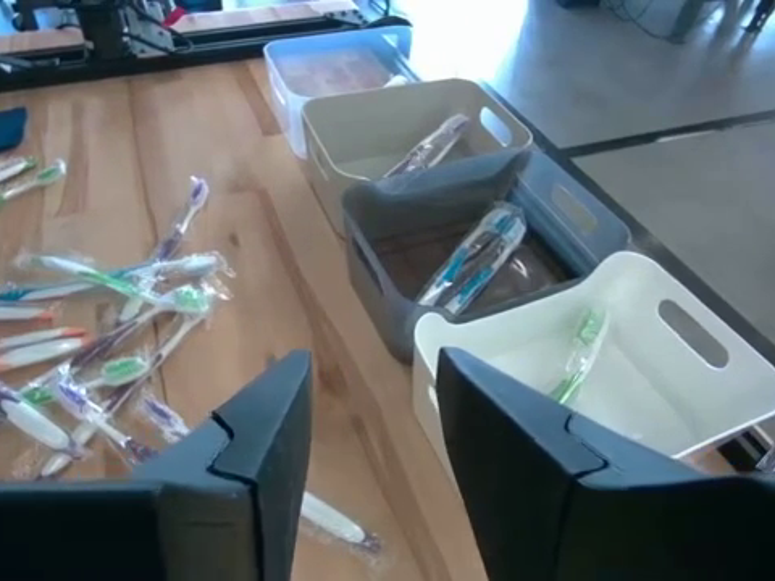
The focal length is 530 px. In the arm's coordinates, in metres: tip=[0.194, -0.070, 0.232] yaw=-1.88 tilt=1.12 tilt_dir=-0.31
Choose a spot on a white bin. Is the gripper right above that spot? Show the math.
White bin: at (598, 372)
Where the gripper would land: below the picture
Gap right in the picture ≈ 0.188 m
Gap up in the picture ≈ 0.167 m
Picture right, in the arm's axes = (cos(yaw), sin(yaw)) = (cos(-1.88), sin(-1.88)) = (-0.304, -0.953)
Picture up, in the arm's axes = (-sin(yaw), cos(yaw)) = (0.953, -0.304)
Move = gap right * picture right + gap up * picture up = 0.188 * (-0.304, -0.953) + 0.167 * (0.953, -0.304) = (0.102, -0.230) m
New position = tip + move = (0.194, -0.070) + (0.102, -0.230) = (0.296, -0.300) m
Length of the move = sqrt(0.102^2 + (-0.230)^2) = 0.252 m
Lined up (within 0.02 m)? 0.252 >= 0.02, so no
